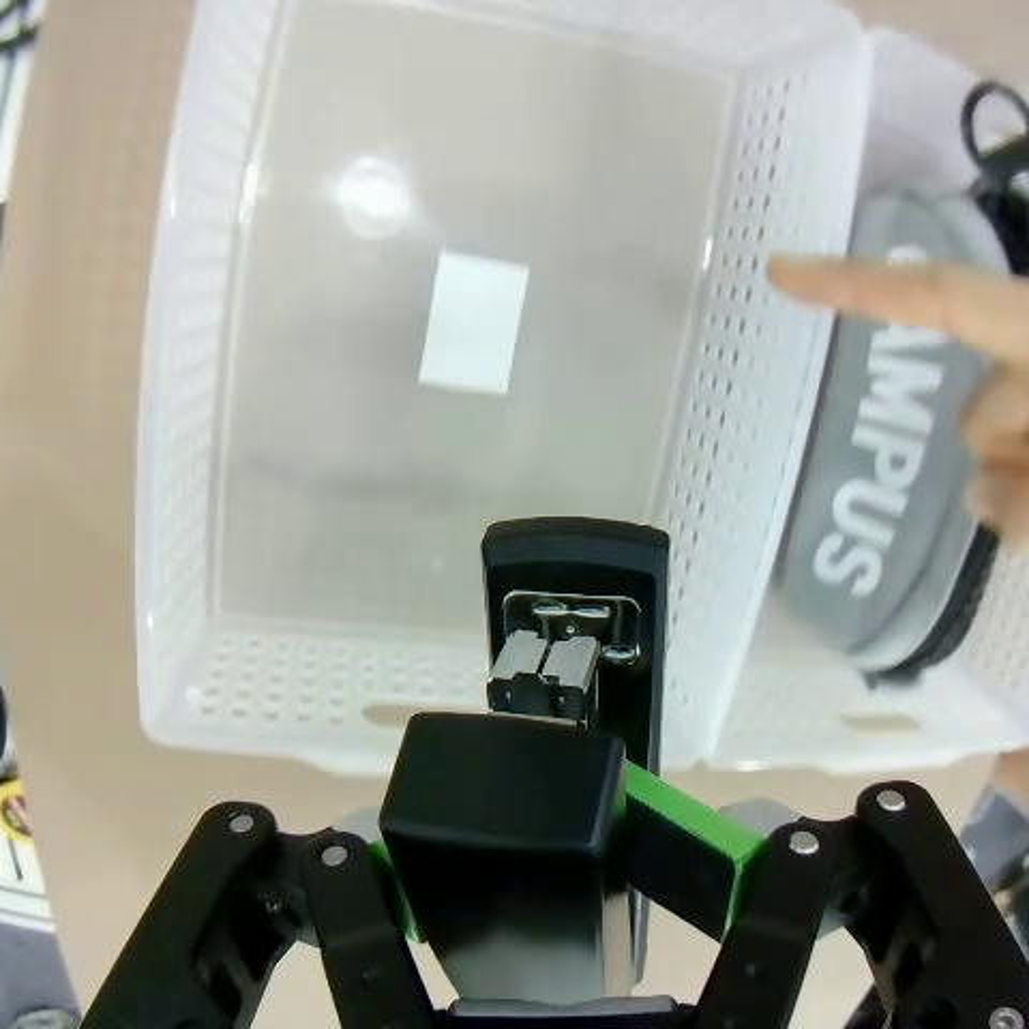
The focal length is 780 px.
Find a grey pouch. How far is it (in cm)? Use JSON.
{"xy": [884, 562], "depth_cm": 30.4}
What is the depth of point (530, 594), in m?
0.13
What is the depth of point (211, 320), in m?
0.26
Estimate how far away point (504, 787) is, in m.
0.09
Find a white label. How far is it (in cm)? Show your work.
Position in the image: (479, 290)
Edge pixels: (461, 389), (485, 258)
Size in the image = sqrt((485 - 461)^2 + (389 - 258)^2) = 133 px
Real size ≈ 5.2 cm
Distance from the camera = focal length * real size / size in the image = 780 * 5.2 / 133 = 30.5 cm
